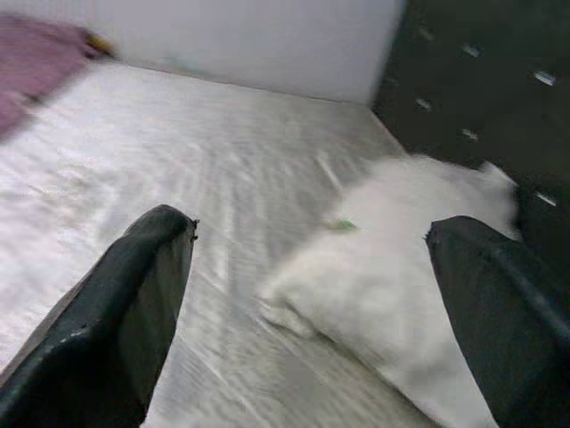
Input: Give the depth of the spot at (217, 294) relative to the camera. (in centimeters) A rough figure will do. Write numbers in words.
Output: fifty-six centimetres
Input: Based on this photo, what's the distance between the spot at (282, 353) and the spot at (313, 352)? (in centimeters) A rough figure will do. Write numbers in words.
Output: five centimetres
Input: Quick one: depth of the spot at (158, 142)? (in centimeters) A rough figure will do. Write numbers in words.
Output: ninety-three centimetres
Input: Depth reading at the spot at (555, 215)? (in centimeters) A rough figure will do. Write numbers in words.
Output: sixty-nine centimetres
